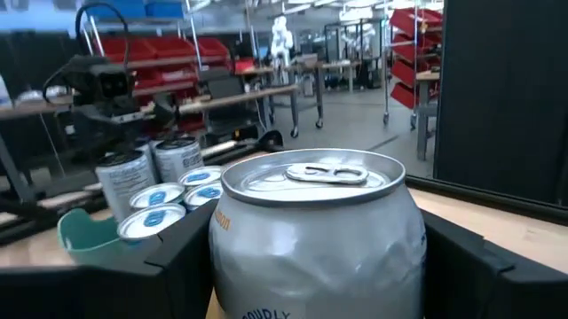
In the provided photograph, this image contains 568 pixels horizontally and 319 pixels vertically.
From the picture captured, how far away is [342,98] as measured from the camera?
518.8cm

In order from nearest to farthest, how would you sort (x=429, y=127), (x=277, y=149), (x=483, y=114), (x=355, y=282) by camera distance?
(x=355, y=282)
(x=277, y=149)
(x=483, y=114)
(x=429, y=127)

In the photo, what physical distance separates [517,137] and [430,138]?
5.666ft

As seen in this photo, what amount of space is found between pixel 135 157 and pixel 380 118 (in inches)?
175.31

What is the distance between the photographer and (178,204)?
0.275m

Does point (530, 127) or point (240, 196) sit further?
point (530, 127)

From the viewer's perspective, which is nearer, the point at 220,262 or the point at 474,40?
the point at 220,262

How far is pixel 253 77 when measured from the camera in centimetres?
346.1

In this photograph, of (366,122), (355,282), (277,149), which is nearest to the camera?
(355,282)

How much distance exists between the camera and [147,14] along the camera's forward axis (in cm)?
289.4

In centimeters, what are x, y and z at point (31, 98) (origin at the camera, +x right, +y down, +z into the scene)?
(-198.4, -49.7, 224.3)

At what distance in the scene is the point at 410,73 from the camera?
346.7 cm

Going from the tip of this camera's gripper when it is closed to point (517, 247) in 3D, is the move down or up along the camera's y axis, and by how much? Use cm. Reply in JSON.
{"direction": "down", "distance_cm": 8.7}

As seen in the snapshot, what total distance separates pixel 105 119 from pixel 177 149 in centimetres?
13.8

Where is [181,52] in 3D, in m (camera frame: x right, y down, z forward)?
(-1.113, -1.194, 3.131)

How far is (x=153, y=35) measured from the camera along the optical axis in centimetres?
305.2

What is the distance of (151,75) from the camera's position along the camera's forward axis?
2892mm

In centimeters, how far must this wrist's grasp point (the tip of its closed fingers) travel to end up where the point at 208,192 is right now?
18.9

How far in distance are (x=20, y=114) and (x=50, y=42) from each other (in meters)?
0.998

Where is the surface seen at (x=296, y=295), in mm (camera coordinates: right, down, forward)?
(3, 32, 68)

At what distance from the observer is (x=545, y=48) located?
1219mm

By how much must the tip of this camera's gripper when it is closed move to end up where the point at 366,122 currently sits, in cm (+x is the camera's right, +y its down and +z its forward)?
(124.2, -60.2, 418.9)

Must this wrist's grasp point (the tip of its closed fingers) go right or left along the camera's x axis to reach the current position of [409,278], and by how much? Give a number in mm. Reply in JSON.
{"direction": "right", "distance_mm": 22}

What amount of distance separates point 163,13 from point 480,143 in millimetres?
3076

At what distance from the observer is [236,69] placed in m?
3.431

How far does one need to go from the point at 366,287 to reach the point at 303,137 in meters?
3.875
